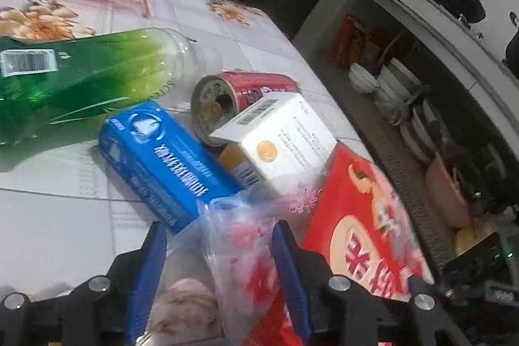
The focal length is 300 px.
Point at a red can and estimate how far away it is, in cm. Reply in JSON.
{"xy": [243, 96], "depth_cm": 22.1}
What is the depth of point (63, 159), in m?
0.181
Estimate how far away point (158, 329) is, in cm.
14.2
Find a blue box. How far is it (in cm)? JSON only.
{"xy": [161, 163], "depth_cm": 17.8}
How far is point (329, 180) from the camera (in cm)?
17.2
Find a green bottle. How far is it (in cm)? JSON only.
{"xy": [65, 87], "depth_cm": 15.1}
